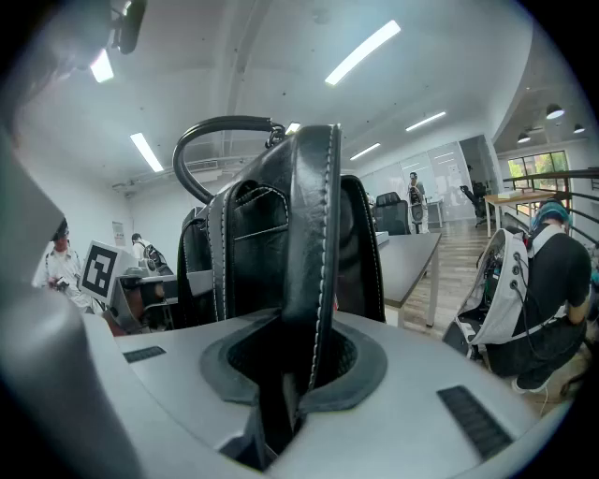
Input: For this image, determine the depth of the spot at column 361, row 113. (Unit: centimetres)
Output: roughly 322cm
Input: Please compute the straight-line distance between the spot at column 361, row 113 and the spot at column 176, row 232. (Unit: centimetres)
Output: roughly 632cm
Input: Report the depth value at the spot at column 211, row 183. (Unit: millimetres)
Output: roughly 3774mm
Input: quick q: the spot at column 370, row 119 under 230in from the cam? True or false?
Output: true
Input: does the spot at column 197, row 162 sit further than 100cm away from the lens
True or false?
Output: true
